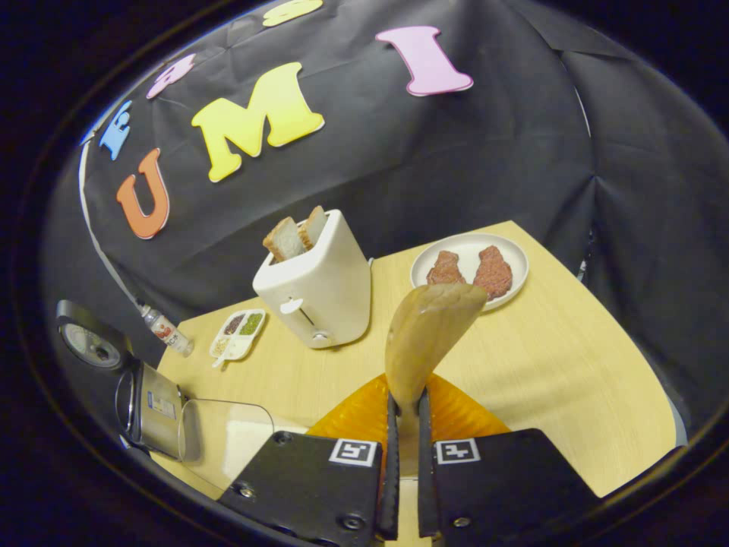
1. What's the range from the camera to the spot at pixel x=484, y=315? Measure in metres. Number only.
0.316
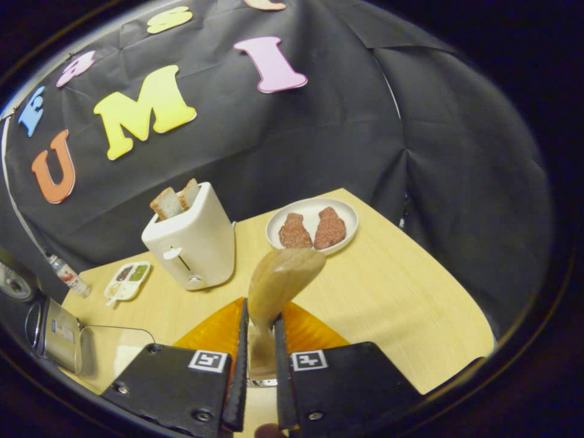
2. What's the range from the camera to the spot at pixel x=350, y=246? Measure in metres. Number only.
0.370
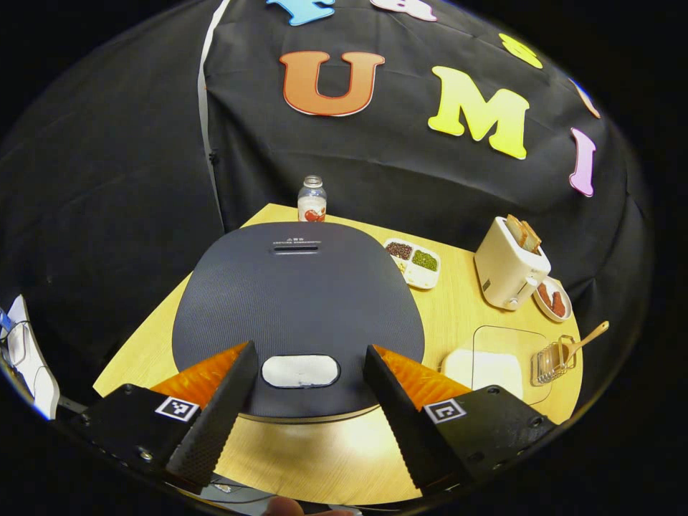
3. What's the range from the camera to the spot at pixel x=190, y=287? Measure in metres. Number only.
0.170
